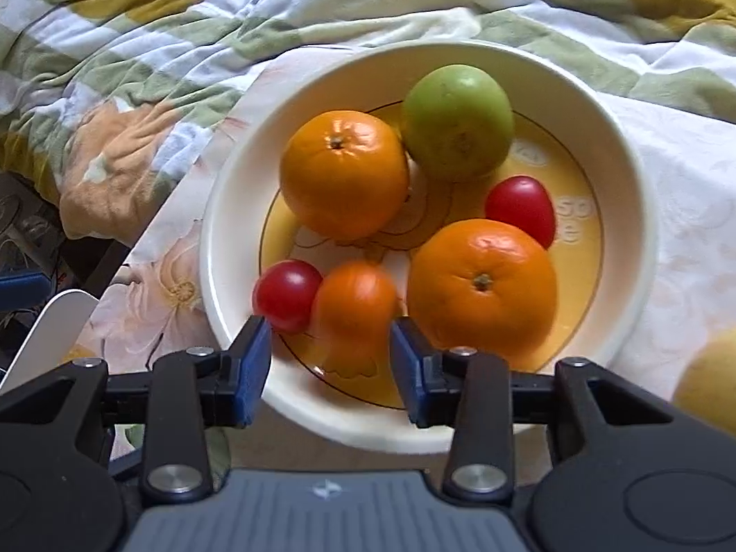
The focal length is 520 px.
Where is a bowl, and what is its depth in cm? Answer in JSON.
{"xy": [567, 144], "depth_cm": 22.3}
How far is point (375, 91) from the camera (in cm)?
26.5
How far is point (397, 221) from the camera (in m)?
0.234
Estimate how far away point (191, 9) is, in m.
0.753
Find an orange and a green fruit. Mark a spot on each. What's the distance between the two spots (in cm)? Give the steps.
Orange: at (344, 166), depth: about 20.6 cm
Green fruit: at (456, 116), depth: about 20.6 cm
Difference in the image plane: about 5.1 cm
Depth difference = 20.6 - 20.6 = 0.0 cm
Distance = sqrt(difference in the image plane^2 + depth difference^2) = sqrt(5.1^2 + 0.0^2) = 5.1 cm
